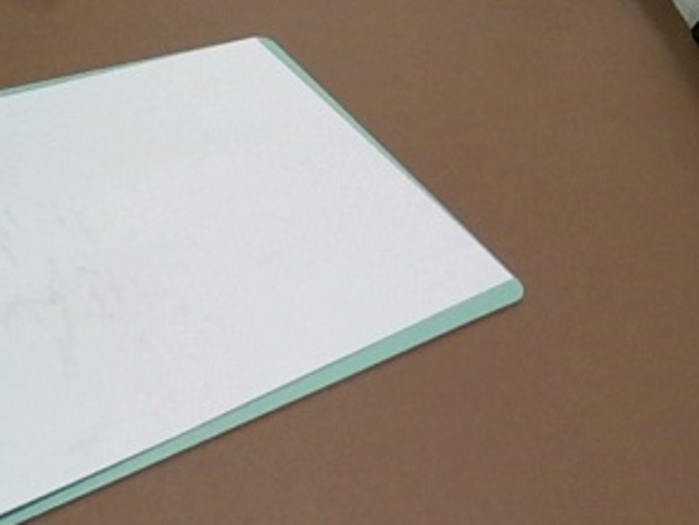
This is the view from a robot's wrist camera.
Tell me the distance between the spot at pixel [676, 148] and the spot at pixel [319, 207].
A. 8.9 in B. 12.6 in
A
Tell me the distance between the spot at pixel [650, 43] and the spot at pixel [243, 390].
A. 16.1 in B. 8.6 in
A
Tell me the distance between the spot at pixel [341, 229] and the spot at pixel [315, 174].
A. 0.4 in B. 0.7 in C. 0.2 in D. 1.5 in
D
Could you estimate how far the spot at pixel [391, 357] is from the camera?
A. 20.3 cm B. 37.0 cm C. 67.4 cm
B
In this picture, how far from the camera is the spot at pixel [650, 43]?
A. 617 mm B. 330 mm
A
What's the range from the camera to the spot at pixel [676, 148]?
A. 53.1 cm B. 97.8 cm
A
